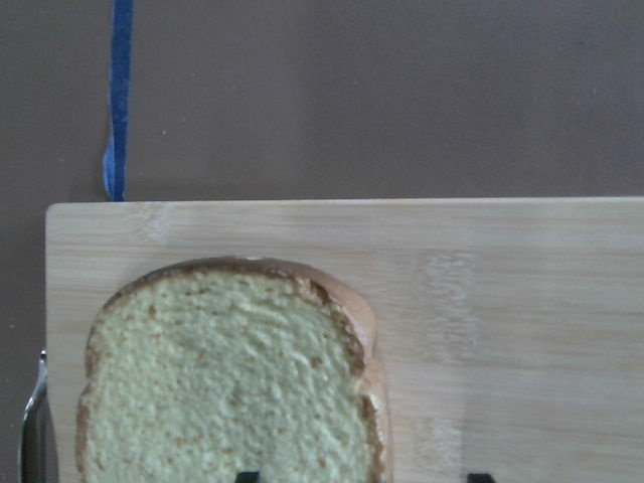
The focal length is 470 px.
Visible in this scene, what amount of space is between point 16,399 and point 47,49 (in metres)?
0.17

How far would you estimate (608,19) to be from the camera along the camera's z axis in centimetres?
16.0

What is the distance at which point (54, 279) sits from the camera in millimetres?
194

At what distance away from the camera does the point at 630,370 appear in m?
0.14

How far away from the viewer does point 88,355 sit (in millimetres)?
167

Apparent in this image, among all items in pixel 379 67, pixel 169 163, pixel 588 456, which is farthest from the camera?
pixel 169 163

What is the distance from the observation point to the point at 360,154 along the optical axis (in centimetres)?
18.1

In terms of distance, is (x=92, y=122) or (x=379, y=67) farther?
(x=92, y=122)

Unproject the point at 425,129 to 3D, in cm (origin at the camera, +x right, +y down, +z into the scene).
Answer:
(3.8, -4.2, 17.5)

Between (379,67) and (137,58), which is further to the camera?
(137,58)

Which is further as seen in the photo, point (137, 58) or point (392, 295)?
point (137, 58)

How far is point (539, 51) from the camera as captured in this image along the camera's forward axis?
0.17 meters

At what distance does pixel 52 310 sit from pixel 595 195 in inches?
8.44

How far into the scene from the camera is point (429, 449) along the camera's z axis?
6.28 inches

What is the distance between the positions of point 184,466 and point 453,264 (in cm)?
11.4

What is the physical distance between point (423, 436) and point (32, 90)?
8.86 inches

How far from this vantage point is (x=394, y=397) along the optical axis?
0.531 ft

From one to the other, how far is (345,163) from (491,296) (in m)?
0.07

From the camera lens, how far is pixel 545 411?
151 millimetres

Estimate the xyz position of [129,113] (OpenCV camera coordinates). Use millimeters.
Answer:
(-85, -56, 204)

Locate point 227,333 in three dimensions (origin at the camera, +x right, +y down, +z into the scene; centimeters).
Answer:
(-3.2, 3.1, 15.4)

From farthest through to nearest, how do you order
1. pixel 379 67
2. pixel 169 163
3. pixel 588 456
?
pixel 169 163
pixel 379 67
pixel 588 456
